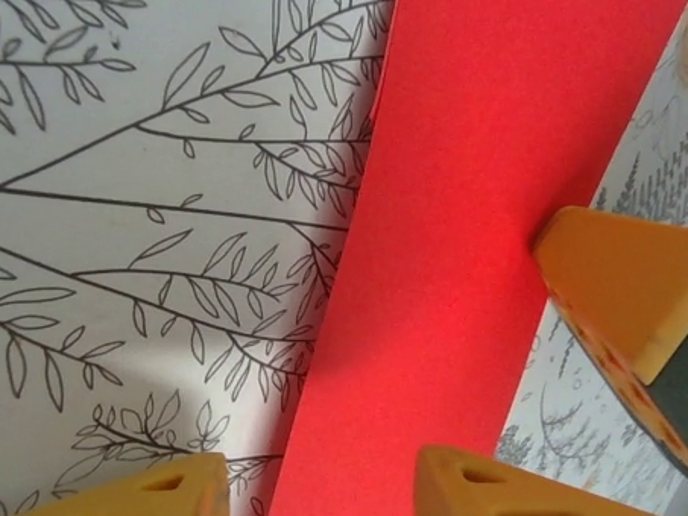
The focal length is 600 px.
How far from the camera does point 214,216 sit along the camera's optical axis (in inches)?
3.21

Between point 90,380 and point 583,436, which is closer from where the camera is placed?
point 90,380

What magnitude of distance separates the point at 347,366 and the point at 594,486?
0.850 ft

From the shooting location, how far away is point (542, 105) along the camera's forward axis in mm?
129

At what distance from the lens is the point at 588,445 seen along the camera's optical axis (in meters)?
0.277

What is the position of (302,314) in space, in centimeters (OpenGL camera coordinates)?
(-0.7, -1.0, -10.3)

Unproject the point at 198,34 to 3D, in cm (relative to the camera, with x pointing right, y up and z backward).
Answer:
(-1.7, 2.7, -7.0)

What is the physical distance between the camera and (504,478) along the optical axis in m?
0.080

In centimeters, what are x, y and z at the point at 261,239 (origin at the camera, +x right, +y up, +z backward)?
(-1.2, 0.3, -8.9)

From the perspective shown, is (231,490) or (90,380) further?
(231,490)

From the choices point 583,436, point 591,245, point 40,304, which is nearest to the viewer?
point 40,304

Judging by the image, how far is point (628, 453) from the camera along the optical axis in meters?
0.346

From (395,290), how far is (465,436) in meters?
0.070

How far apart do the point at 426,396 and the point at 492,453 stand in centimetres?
6.2

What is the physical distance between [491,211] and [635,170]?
79 millimetres

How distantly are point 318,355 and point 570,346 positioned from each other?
4.97 inches

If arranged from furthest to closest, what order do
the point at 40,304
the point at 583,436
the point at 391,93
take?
1. the point at 583,436
2. the point at 391,93
3. the point at 40,304

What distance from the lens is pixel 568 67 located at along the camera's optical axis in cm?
13.1

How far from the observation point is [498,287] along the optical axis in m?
0.147

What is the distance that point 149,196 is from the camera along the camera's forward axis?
0.240ft

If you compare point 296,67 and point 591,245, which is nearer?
point 296,67

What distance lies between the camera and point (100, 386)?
0.079 meters
